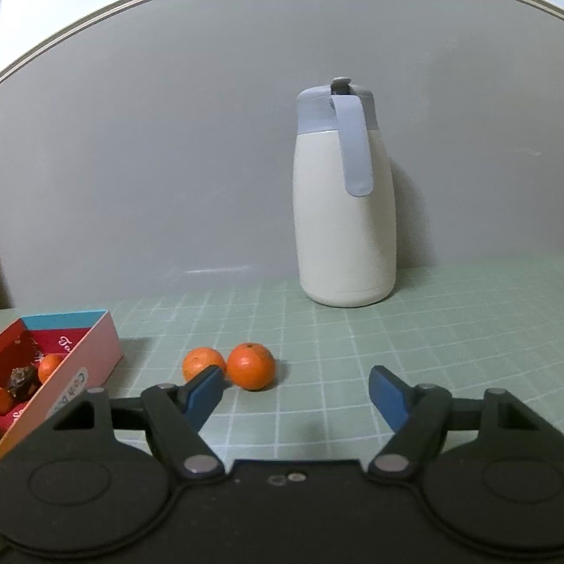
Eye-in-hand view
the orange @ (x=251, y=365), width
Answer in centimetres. 4.2 centimetres
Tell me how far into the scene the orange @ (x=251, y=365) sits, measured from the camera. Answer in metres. 0.259 metres
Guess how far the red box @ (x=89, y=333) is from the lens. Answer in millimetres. 269 millimetres
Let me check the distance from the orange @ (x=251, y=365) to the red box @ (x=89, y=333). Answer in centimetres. 16.7 centimetres
